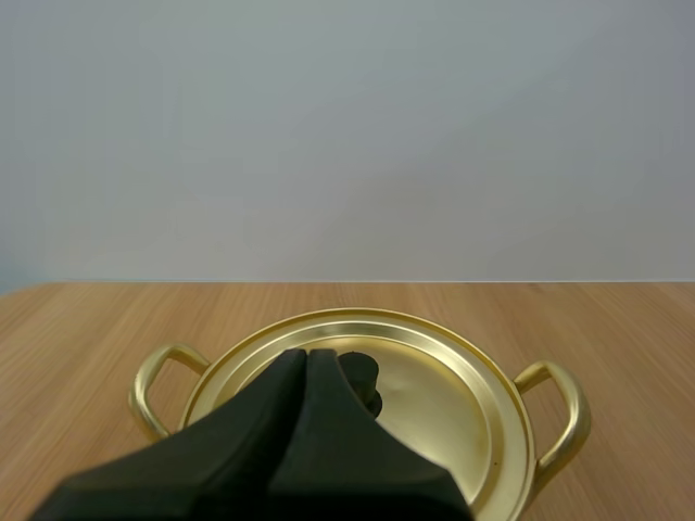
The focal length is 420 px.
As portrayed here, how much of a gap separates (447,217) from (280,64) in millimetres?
205

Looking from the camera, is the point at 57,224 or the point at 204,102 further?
the point at 57,224

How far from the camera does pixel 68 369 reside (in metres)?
0.33

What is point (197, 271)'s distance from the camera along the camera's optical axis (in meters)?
0.44

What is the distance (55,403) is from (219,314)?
5.50 inches

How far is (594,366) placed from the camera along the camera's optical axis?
0.33 m

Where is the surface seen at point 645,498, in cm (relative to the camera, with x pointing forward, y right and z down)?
(23.9, 16.6, 13.7)

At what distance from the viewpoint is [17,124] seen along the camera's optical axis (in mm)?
363

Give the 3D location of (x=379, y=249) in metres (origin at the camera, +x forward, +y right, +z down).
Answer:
(0.430, 0.025, -0.011)

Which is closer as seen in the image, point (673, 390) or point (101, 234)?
point (673, 390)

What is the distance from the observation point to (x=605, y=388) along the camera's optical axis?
31.4 cm

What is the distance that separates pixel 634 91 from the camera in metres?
0.36

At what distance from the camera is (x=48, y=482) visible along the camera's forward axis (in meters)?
0.25

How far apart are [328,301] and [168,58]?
251 mm

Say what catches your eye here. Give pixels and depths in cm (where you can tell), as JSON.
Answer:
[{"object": "black knob", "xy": [361, 378]}, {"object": "lid", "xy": [434, 380], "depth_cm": 23.7}]

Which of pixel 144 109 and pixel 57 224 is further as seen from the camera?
pixel 57 224

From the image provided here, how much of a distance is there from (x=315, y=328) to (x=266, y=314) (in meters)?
0.14

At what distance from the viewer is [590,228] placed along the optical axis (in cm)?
42.2
